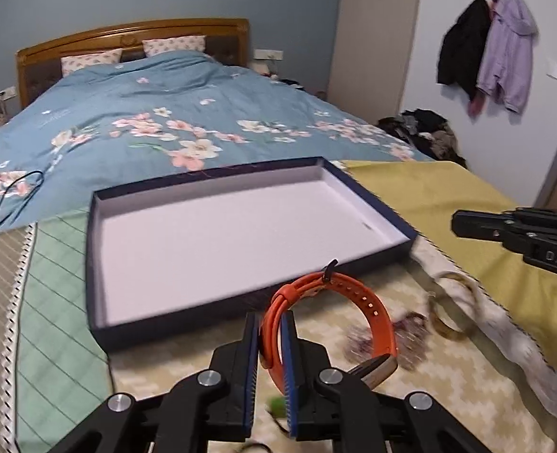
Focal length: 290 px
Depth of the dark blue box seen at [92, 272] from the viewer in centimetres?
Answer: 19.8cm
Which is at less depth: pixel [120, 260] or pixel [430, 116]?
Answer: pixel [120, 260]
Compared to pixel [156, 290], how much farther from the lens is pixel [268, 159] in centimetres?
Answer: 39.5cm
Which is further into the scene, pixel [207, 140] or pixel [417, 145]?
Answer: pixel [417, 145]
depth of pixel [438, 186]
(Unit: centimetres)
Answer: 44.9cm
